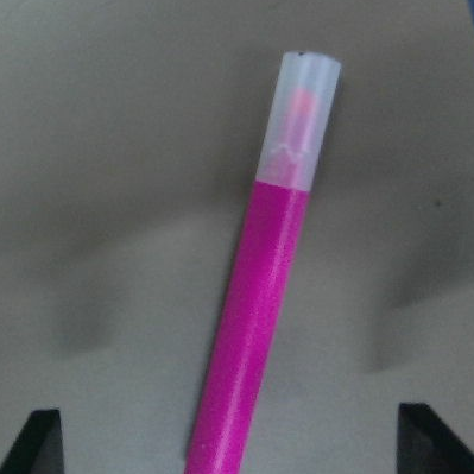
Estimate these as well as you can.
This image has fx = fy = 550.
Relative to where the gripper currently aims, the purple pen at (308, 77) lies 0.8 in to the right and 3.8 in up.
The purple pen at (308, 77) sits 5.6 in from the camera.
